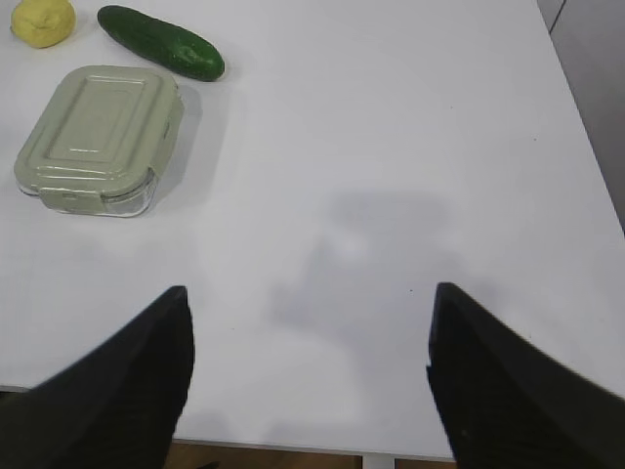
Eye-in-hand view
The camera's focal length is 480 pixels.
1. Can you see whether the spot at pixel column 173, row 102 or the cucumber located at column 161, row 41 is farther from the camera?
cucumber located at column 161, row 41
